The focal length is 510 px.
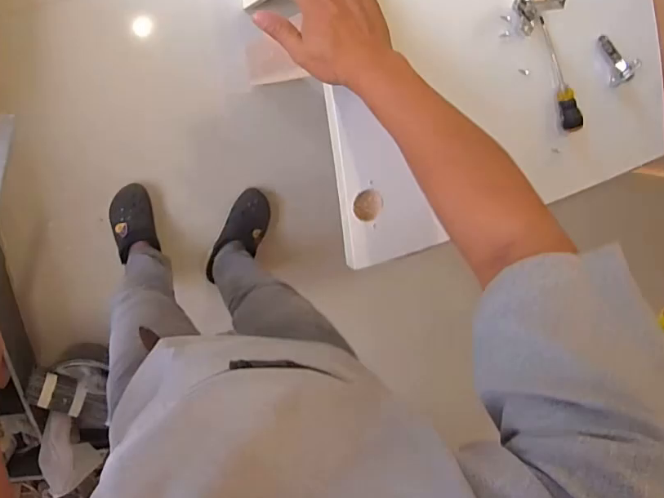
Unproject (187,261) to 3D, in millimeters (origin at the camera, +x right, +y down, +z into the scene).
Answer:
(-374, 37, 1279)

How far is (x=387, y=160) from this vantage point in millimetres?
531

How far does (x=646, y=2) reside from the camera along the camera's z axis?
2.214ft

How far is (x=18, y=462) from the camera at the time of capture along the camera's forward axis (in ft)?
3.658

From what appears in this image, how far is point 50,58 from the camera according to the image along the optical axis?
1.027m

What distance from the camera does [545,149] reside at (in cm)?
63.2

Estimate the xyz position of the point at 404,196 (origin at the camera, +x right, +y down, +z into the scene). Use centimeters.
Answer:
(8.0, -5.6, 54.6)

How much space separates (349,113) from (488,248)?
0.725 ft

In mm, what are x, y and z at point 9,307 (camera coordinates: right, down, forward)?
(-739, 165, 999)

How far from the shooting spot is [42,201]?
3.653 feet

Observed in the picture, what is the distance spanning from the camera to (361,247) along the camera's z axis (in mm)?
552

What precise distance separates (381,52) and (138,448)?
391mm

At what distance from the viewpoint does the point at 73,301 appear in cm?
113.8

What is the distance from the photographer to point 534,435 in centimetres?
25.2
